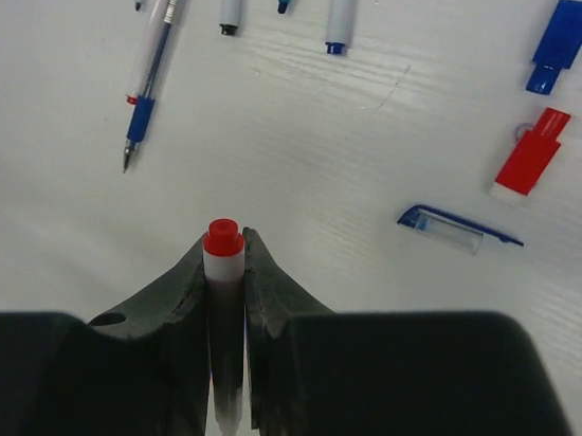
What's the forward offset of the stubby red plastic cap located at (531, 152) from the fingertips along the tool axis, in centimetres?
~2.9 centimetres
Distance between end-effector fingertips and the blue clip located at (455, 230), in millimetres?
~104 millimetres
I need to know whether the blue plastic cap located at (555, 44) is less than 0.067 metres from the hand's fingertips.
no
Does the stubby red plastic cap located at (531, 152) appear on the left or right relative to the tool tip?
right
